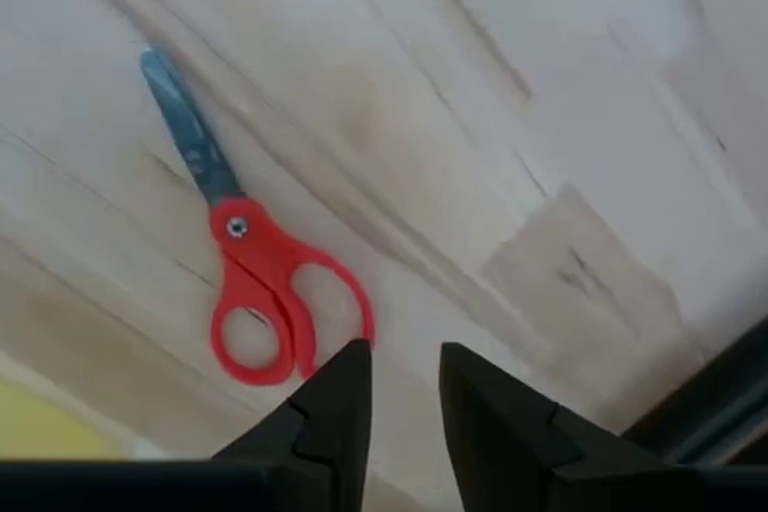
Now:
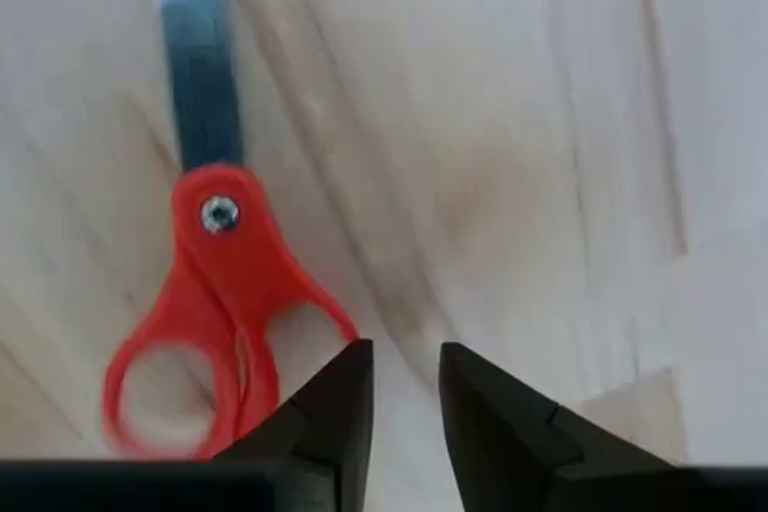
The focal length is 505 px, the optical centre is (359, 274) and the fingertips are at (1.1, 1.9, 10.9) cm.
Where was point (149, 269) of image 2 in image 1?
[202, 254]
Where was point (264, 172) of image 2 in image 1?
[253, 191]
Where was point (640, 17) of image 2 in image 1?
out of view
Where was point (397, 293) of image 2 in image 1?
[352, 207]
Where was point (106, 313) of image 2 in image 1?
[186, 288]
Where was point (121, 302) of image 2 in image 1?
[191, 277]
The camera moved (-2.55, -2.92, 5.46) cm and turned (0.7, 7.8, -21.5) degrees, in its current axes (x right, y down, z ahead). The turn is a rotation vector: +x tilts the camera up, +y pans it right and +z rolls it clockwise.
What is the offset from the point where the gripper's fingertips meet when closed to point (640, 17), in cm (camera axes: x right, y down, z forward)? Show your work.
Match in image 1: out of view, so can't triangulate
Estimated depth: about 9.7 cm
Right of the camera = (x - centre x) * depth / focal length = (640 - 359) * 9.7 / 505 = 5.4 cm
Down from the camera = (y - centre y) * depth / focal length = (17 - 274) * 9.7 / 505 = -4.9 cm
From the fingertips = (right, down, depth) - fingertips = (5.4, -4.9, 9.7) - (1.1, 1.9, 10.9) = (4.3, -6.8, -1.2) cm
If I closed now, would that point be between the fingertips? no
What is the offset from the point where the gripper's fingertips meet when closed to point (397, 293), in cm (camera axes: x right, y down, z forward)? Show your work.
Match in image 1: (352, 207)
Lens distortion: small
Corrected for the turn = (352, 207) rotated by (-0.7, -7.8, 21.5) degrees = (309, 202)
Parallax in y = 202 - 293 = -91 px
Pixels from centre = 202 - 274 = -72 px
Depth = (focal length * move down - pixels from centre * move ahead) / parallax = (505 * (-2.92) - (-72) * 5.46) / (-91) = (-1474.6 - (-393.12)) / (-91) = -1081.48 / (-91) = 11.9 cm
Right of the camera = (x - centre x) * depth / focal length = (397 - 359) * 11.9 / 505 = 0.9 cm
Down from the camera = (y - centre y) * depth / focal length = (293 - 274) * 11.9 / 505 = 0.4 cm
From the fingertips = (right, down, depth) - fingertips = (0.9, 0.4, 11.9) - (1.1, 1.9, 10.9) = (-0.2, -1.5, 1.0) cm
If I closed now, would that point be between the fingertips? maybe
